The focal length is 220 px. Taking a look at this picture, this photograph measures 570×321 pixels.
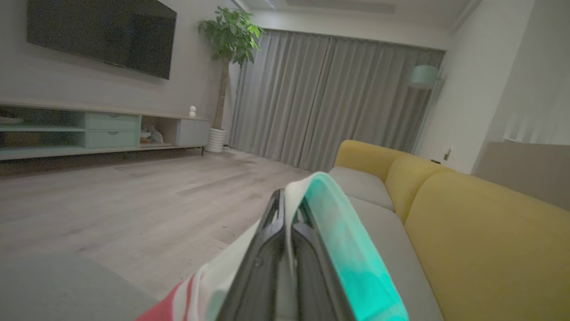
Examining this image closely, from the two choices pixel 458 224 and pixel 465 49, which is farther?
pixel 465 49

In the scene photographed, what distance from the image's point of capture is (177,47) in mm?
2513

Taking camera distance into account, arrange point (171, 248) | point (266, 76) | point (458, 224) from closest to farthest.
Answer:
point (458, 224)
point (171, 248)
point (266, 76)

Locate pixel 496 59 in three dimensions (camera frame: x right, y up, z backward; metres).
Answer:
(1.394, 0.785, -1.382)

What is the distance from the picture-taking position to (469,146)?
1.45 m

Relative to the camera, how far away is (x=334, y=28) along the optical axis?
10.162ft

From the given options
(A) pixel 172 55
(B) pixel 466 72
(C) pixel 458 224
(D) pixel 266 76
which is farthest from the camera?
(D) pixel 266 76

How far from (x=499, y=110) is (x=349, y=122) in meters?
2.14

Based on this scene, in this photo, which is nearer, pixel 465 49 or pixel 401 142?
pixel 465 49

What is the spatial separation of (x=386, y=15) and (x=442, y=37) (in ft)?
2.50

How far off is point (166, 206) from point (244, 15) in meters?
2.80

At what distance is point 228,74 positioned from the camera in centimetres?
314.2

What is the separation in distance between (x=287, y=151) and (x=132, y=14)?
2.49m

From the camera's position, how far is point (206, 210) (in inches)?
61.50

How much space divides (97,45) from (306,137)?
2.65 meters

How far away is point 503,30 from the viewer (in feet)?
4.53

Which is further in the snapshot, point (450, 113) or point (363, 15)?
point (363, 15)

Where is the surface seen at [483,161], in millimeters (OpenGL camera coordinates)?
(1174, 102, -1269)

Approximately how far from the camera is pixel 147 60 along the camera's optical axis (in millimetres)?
2157

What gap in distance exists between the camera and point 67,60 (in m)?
1.66

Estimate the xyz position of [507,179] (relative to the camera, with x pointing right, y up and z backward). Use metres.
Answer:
(1.067, -0.005, -1.019)

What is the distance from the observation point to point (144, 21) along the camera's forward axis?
2.00m

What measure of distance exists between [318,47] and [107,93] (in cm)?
274.4
